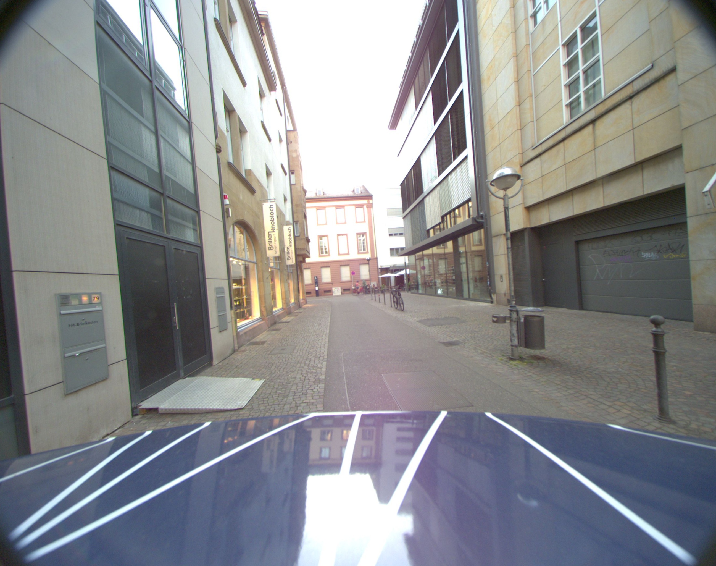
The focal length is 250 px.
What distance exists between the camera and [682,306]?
591 centimetres

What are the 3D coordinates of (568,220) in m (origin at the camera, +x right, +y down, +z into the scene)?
(6.62, -2.04, 7.95)

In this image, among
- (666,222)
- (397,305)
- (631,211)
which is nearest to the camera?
(666,222)

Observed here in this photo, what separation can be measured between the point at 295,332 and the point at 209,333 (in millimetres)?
4250

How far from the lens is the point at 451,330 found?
804cm

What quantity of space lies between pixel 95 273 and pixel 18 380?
1169 millimetres

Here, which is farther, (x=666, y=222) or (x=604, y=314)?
(x=604, y=314)

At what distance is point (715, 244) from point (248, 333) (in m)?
10.9

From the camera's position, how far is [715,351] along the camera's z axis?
4524 millimetres

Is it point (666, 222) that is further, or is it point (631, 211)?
point (631, 211)

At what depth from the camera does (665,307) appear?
6211mm

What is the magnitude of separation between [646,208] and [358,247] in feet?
99.7

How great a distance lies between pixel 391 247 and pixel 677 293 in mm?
30680

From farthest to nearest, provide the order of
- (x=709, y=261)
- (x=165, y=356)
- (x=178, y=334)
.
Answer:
1. (x=709, y=261)
2. (x=178, y=334)
3. (x=165, y=356)

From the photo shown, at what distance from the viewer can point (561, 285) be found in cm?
885

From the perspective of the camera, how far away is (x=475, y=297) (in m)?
13.5

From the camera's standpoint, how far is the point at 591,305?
26.2ft

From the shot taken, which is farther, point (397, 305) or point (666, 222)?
point (397, 305)

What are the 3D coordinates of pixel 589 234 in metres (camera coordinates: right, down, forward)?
(7.11, -1.57, 7.78)

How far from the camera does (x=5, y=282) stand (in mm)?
2021

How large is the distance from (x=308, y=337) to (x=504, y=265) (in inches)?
341

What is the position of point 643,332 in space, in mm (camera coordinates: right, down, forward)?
(6661, 1097, 5892)

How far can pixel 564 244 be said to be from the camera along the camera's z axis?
28.4 feet
